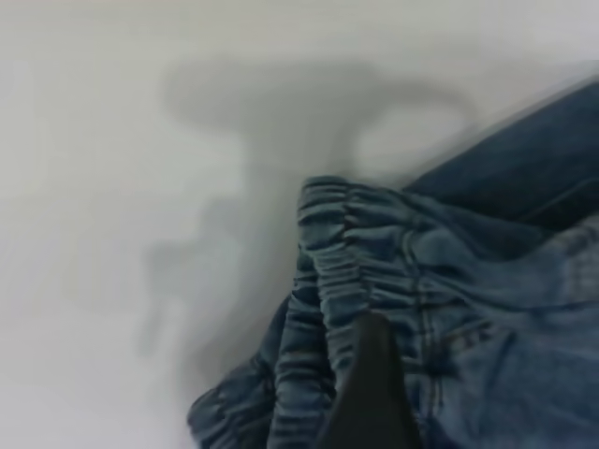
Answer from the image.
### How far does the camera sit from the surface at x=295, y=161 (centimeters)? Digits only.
25.8

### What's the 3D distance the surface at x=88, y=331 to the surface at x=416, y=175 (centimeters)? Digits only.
16.4

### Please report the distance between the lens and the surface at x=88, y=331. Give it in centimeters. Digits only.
25.9

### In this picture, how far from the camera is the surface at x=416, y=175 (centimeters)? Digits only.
26.1

